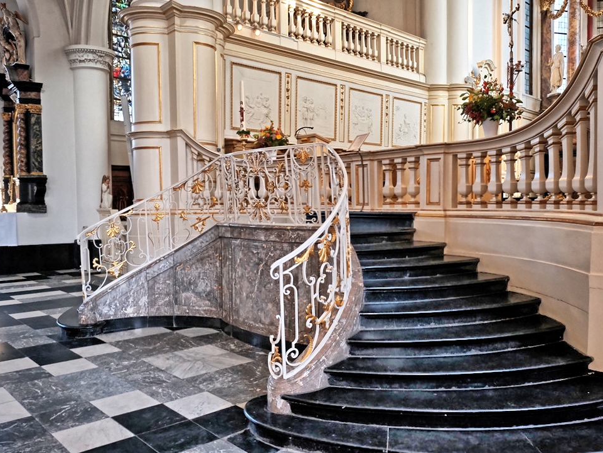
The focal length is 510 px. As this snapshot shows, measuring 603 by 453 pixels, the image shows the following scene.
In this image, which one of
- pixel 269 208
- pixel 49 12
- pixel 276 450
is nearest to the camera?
pixel 276 450

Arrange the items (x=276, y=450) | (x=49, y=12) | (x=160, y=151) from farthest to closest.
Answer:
1. (x=49, y=12)
2. (x=160, y=151)
3. (x=276, y=450)

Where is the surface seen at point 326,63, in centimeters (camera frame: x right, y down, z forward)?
(46, -300, 940)

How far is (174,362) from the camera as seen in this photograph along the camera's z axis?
168 inches

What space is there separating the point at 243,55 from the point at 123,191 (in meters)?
5.56

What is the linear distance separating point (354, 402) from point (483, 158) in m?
2.84

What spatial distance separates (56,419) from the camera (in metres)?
3.14

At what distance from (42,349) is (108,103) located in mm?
7685

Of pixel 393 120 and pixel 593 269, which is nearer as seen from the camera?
pixel 593 269

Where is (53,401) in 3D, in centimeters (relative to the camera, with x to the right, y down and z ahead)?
(-167, 118, 342)

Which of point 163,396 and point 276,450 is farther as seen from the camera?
point 163,396

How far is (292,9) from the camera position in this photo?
8842 mm

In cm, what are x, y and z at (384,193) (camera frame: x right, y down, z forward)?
(93, -36, 571)

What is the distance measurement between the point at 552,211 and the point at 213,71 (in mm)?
4995

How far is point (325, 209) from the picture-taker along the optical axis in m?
4.16

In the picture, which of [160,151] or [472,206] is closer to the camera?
[472,206]

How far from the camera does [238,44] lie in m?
8.05

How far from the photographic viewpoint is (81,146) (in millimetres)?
10374

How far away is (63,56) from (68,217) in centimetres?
328

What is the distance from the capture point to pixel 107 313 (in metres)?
5.34

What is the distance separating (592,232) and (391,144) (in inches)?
307

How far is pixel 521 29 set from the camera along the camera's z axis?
1432 centimetres

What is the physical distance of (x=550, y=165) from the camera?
3882mm
